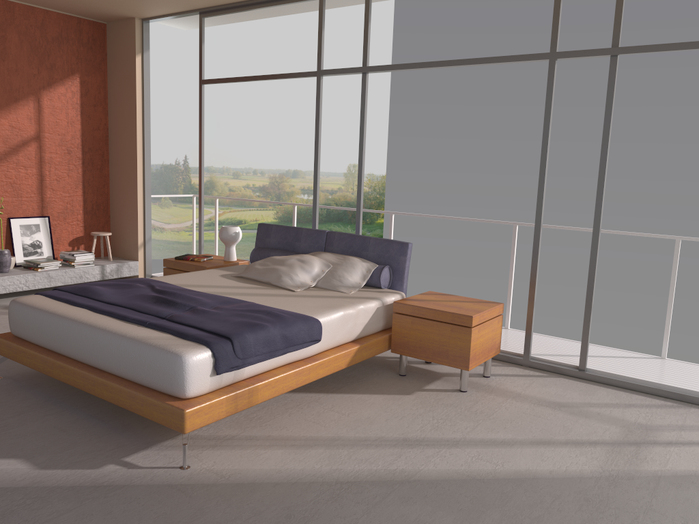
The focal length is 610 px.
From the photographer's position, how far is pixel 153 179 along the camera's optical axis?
23412mm

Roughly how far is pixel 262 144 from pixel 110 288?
20.6 m

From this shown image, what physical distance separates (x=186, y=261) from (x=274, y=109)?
19.4 m

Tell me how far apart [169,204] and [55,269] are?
1758 centimetres

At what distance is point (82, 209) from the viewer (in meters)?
7.44

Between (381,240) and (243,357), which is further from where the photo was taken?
(381,240)

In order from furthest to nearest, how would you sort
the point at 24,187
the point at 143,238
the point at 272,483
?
the point at 143,238
the point at 24,187
the point at 272,483

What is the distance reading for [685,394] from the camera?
4.21 metres

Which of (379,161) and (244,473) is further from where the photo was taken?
(379,161)

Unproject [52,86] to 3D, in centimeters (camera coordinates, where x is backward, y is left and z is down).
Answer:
(-697, 341, -202)

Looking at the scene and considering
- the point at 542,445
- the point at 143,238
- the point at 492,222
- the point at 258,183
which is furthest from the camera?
the point at 258,183

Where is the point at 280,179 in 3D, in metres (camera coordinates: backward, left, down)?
(-24.68, 2.80, -3.35)

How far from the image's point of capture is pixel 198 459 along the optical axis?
123 inches

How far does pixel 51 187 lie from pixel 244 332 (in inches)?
193

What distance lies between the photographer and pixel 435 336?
4.25 metres

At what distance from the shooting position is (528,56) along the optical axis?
15.0 ft

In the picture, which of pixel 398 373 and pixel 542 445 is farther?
pixel 398 373

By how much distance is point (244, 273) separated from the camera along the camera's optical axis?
16.5ft

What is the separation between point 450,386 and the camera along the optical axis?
14.2 ft

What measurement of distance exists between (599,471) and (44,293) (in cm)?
367

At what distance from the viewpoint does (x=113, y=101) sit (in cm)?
748

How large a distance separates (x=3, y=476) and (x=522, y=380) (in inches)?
133

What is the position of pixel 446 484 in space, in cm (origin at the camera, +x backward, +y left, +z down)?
(-297, -47, 109)
